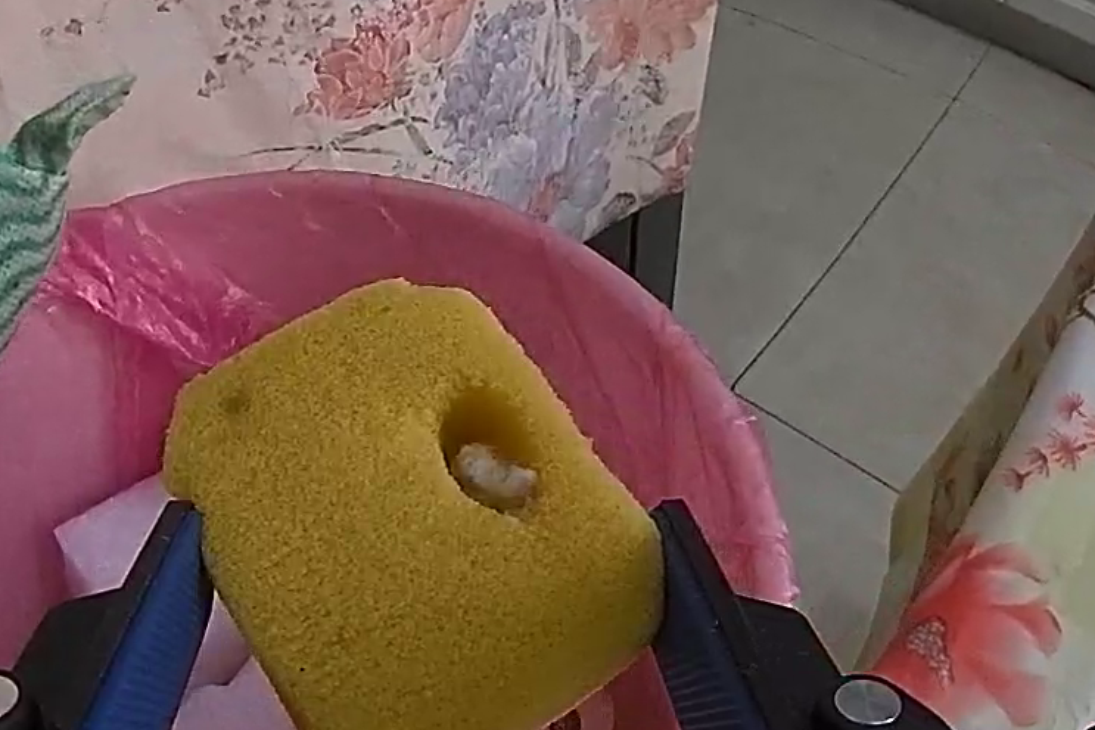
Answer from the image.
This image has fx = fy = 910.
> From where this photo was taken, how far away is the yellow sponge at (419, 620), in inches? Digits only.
4.1
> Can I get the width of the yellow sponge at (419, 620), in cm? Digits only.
5.0
